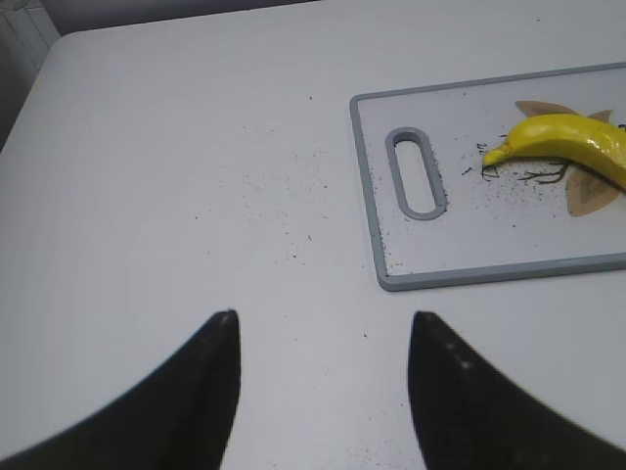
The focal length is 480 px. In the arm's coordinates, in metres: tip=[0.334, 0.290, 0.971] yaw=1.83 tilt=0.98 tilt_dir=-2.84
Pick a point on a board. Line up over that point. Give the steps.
Board: at (440, 246)
Spot straight below the gripper: below the image
Offset right in the image ≈ 0.084 m
Offset up in the image ≈ 0.161 m
Image right, in the arm's axes = (cos(yaw), sin(yaw)) = (cos(1.83), sin(1.83)) = (-0.256, 0.967)
Image up, in the arm's axes = (-sin(yaw), cos(yaw)) = (-0.967, -0.256)
Move = offset right × image right + offset up × image up = 0.084 × (-0.256, 0.967) + 0.161 × (-0.967, -0.256) = (-0.177, 0.040) m
Goal = tip + move = (0.334, 0.290) + (-0.177, 0.040) = (0.157, 0.330) m
Length of the move = √((-0.177)² + 0.040²) = 0.181 m
Lined up already (within 0.02 m)? 0.181 ≥ 0.02, so no
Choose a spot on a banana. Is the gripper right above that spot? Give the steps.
Banana: at (572, 142)
Spot straight below the gripper: below the image
Offset right in the image ≈ 0.197 m
Offset up in the image ≈ 0.241 m
Image right, in the arm's axes = (cos(yaw), sin(yaw)) = (cos(1.83), sin(1.83)) = (-0.256, 0.967)
Image up, in the arm's axes = (-sin(yaw), cos(yaw)) = (-0.967, -0.256)
Move = offset right × image right + offset up × image up = 0.197 × (-0.256, 0.967) + 0.241 × (-0.967, -0.256) = (-0.283, 0.129) m
Goal = tip + move = (0.334, 0.290) + (-0.283, 0.129) = (0.051, 0.419) m
Length of the move = √((-0.283)² + 0.129²) = 0.311 m
Lined up (within 0.02 m)? 0.311 ≥ 0.02, so no
